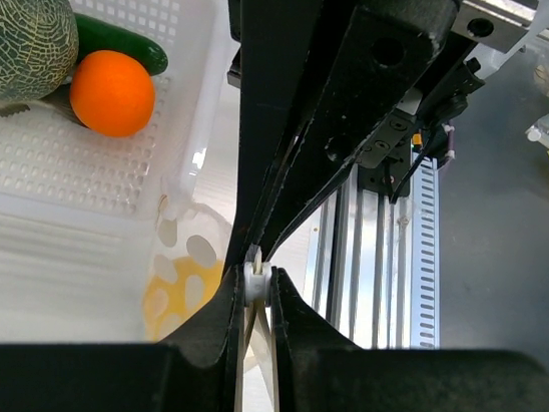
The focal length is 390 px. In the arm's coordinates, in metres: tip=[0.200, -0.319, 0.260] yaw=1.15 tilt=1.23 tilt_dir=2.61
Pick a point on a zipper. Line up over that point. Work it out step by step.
Zipper: pixel (255, 283)
Spot straight below the gripper: (262, 278)
Offset right in the picture ≈ -0.006 m
Offset up in the picture ≈ -0.005 m
Picture right, in the arm's axes = (cos(yaw), sin(yaw)) = (cos(1.15), sin(1.15)) = (0.408, 0.913)
Picture up, in the arm's axes = (-sin(yaw), cos(yaw)) = (-0.913, 0.408)
Move = offset right * picture right + offset up * picture up = -0.006 * (0.408, 0.913) + (-0.005) * (-0.913, 0.408) = (0.002, -0.008) m
Goal = tip + move = (0.200, -0.319) + (0.002, -0.008) = (0.202, -0.327) m
Distance to move = sqrt(0.002^2 + (-0.008)^2) = 0.008 m
Lined up before moving (within 0.02 m)? 0.008 < 0.02, so yes
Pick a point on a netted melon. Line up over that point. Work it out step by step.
Netted melon: pixel (5, 34)
Spot straight below the gripper: (262, 278)
Offset right in the picture ≈ -0.159 m
Offset up in the picture ≈ 0.189 m
Picture right, in the arm's axes = (cos(yaw), sin(yaw)) = (cos(1.15), sin(1.15)) = (0.408, 0.913)
Picture up, in the arm's axes = (-sin(yaw), cos(yaw)) = (-0.913, 0.408)
Move = offset right * picture right + offset up * picture up = -0.159 * (0.408, 0.913) + 0.189 * (-0.913, 0.408) = (-0.237, -0.068) m
Goal = tip + move = (0.200, -0.319) + (-0.237, -0.068) = (-0.037, -0.387) m
Distance to move = sqrt((-0.237)^2 + (-0.068)^2) = 0.247 m
Lined up before moving (within 0.02 m)? 0.247 >= 0.02, so no
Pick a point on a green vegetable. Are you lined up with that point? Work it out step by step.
Green vegetable: pixel (130, 46)
Spot straight below the gripper: (262, 278)
Offset right in the picture ≈ -0.083 m
Offset up in the picture ≈ 0.260 m
Picture right, in the arm's axes = (cos(yaw), sin(yaw)) = (cos(1.15), sin(1.15)) = (0.408, 0.913)
Picture up, in the arm's axes = (-sin(yaw), cos(yaw)) = (-0.913, 0.408)
Move = offset right * picture right + offset up * picture up = -0.083 * (0.408, 0.913) + 0.260 * (-0.913, 0.408) = (-0.271, 0.030) m
Goal = tip + move = (0.200, -0.319) + (-0.271, 0.030) = (-0.071, -0.289) m
Distance to move = sqrt((-0.271)^2 + 0.030^2) = 0.273 m
Lined up (within 0.02 m)? 0.273 >= 0.02, so no
